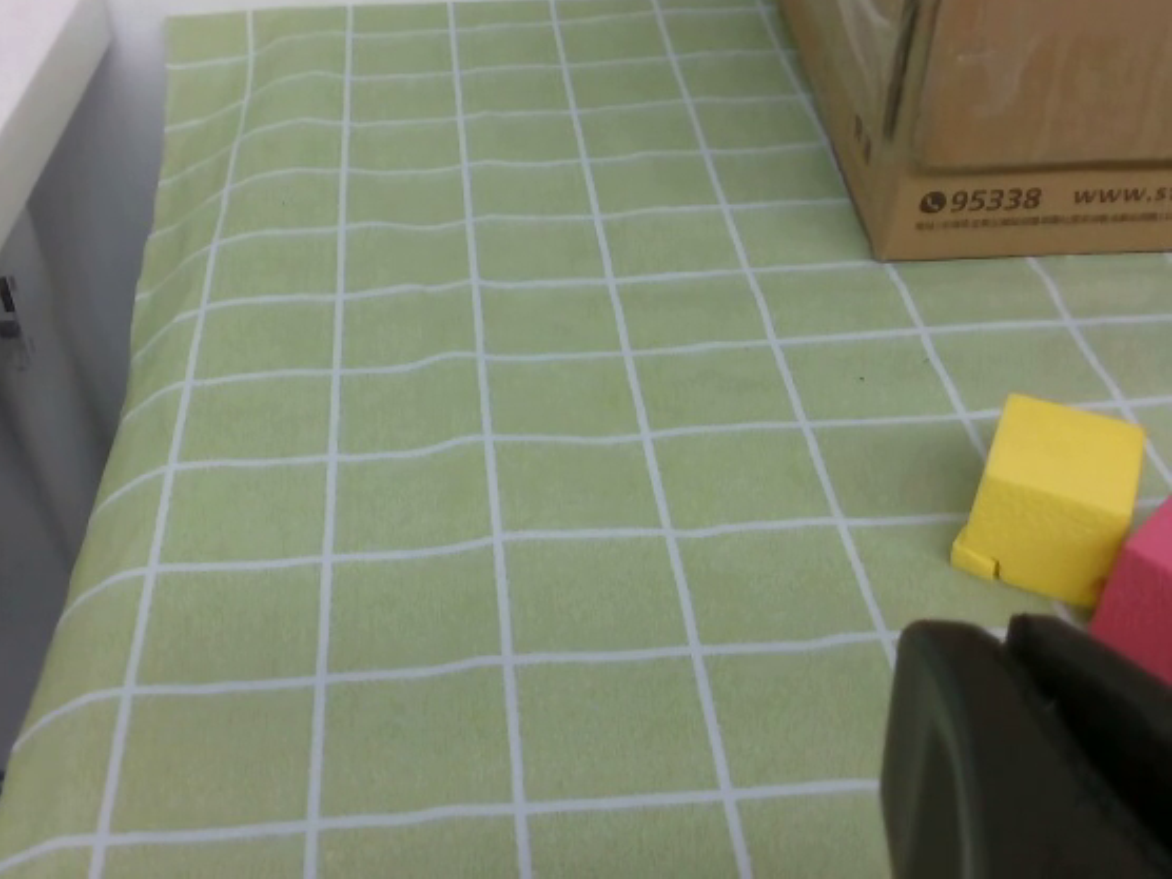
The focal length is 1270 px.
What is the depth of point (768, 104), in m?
0.550
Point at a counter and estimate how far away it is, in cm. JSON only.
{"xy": [456, 500], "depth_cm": 37.9}
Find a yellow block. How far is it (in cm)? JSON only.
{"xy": [1057, 500], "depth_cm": 32.3}
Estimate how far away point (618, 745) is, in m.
0.314
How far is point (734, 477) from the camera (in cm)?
38.2
